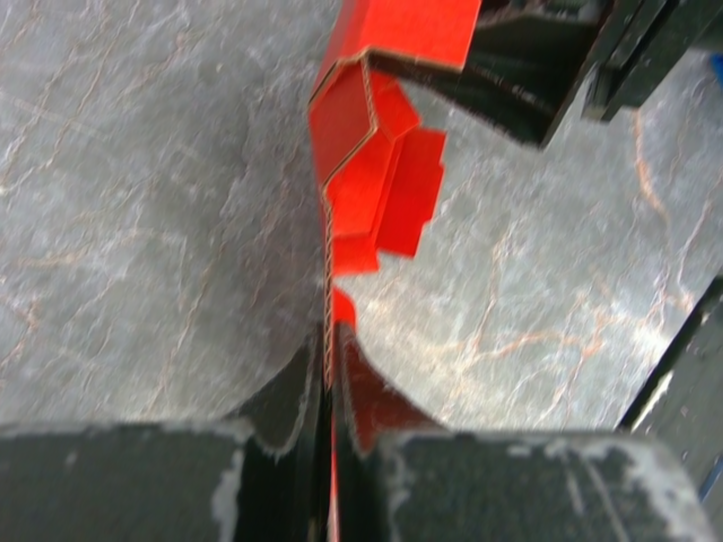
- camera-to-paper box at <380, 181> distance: 251 mm
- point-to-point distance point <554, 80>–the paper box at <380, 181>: 102 mm
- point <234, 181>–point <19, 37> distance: 121 mm
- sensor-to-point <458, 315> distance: 270 mm
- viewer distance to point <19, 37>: 224 mm
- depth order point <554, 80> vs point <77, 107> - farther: point <77, 107>
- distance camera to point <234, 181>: 245 mm
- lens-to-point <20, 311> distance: 215 mm
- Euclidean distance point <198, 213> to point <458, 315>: 147 mm
